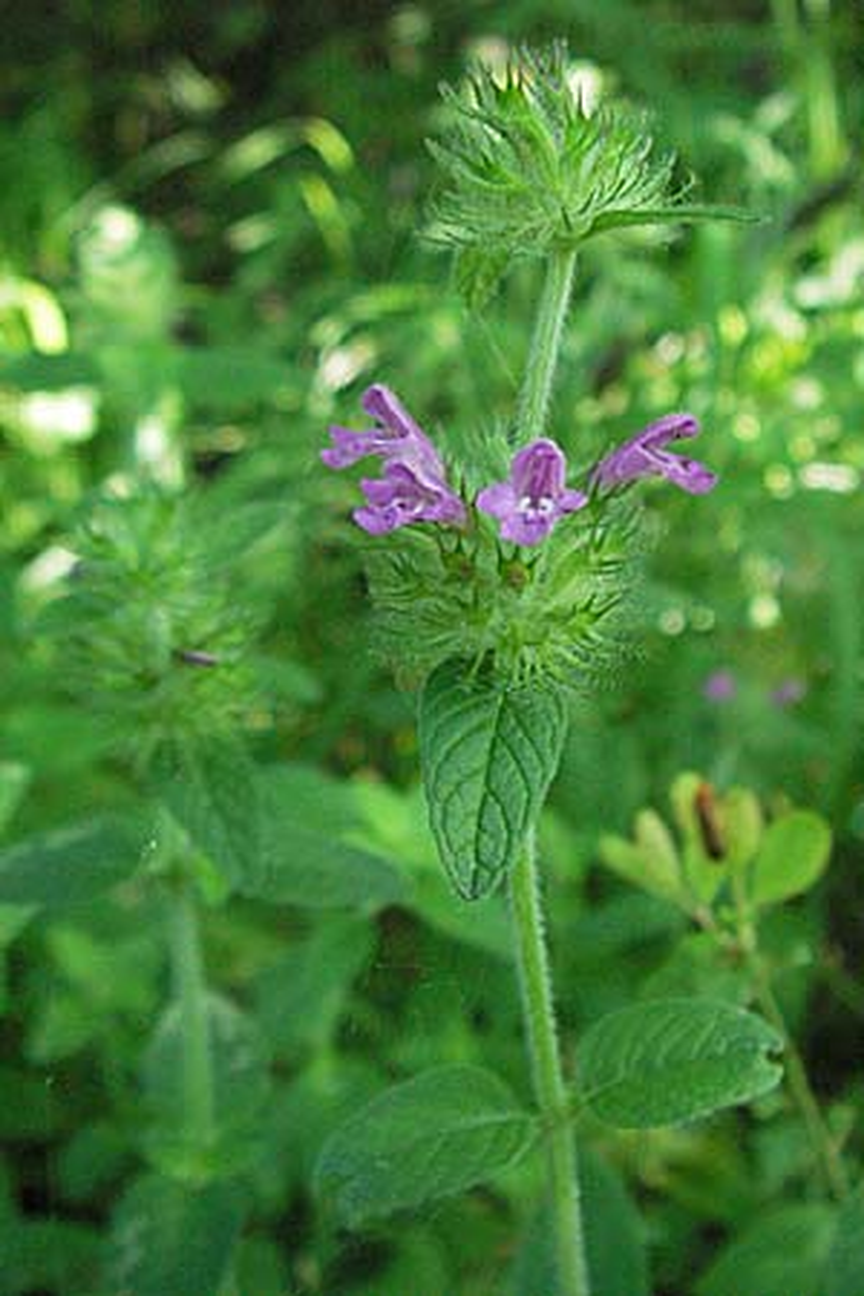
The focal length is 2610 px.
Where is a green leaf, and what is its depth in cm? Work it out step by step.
Location: (485, 770)
Edges: (476, 897), (491, 681)
Size in the image = √((491 − 476)² + (897 − 681)²) = 217 px
Actual size ≈ 2.2 cm
Depth = focal length × actual size / size in the image = 2610 × 2.2 / 217 = 26.5 cm
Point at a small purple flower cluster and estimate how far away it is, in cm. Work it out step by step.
Location: (508, 496)
Edges: (321, 456), (715, 476)
Size in the image = √((715 − 321)² + (476 − 456)²) = 395 px
Actual size ≈ 4.1 cm
Depth = focal length × actual size / size in the image = 2610 × 4.1 / 395 = 27.1 cm
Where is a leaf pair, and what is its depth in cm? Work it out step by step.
Location: (496, 1127)
Edges: (318, 1179), (773, 1035)
Size in the image = √((773 − 318)² + (1179 − 1035)²) = 477 px
Actual size ≈ 5.3 cm
Depth = focal length × actual size / size in the image = 2610 × 5.3 / 477 = 29.0 cm
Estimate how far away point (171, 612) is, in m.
0.328
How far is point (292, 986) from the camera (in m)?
0.388
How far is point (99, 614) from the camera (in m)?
0.330
